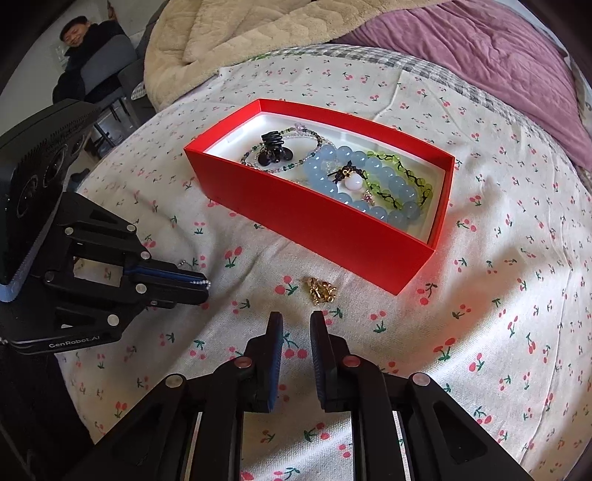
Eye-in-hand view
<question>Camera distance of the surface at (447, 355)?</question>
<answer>roughly 9.6 cm</answer>
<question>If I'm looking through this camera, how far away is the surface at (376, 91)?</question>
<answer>roughly 25.6 cm</answer>
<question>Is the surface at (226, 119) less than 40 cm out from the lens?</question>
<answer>yes</answer>
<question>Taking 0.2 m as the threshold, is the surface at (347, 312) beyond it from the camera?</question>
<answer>no</answer>
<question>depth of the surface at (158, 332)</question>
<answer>roughly 13.6 cm</answer>
